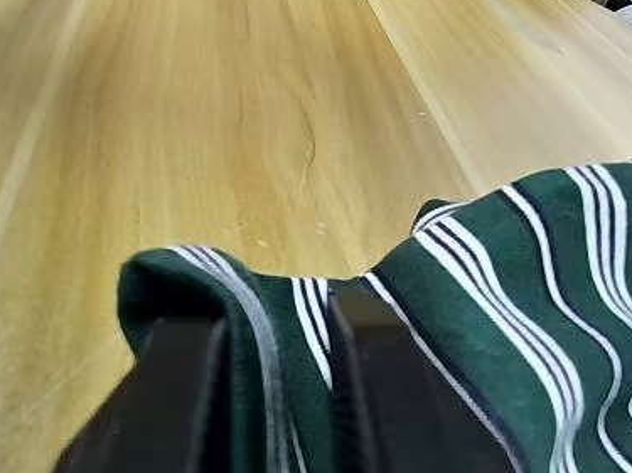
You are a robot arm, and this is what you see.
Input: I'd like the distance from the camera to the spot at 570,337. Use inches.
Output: 4.8in.
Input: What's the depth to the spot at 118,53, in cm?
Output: 18.1cm.
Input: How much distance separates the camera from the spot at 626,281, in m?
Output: 0.136m.
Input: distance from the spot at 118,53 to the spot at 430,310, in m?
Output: 0.143m.
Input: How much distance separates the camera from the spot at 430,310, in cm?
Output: 11.3cm.
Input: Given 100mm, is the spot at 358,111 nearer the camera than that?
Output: No.
